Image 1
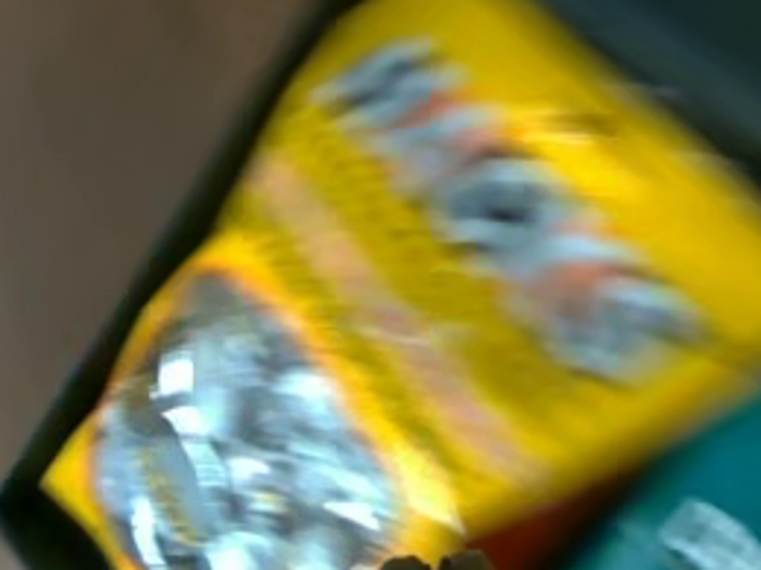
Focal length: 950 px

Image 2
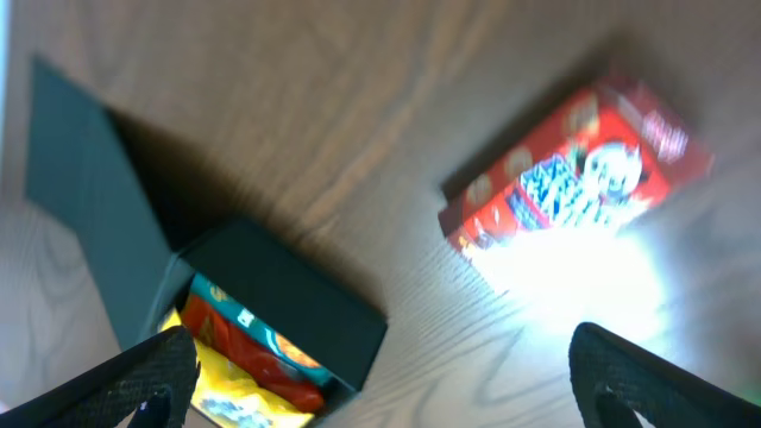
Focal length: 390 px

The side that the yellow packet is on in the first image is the right.
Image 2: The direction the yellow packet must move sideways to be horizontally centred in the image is right.
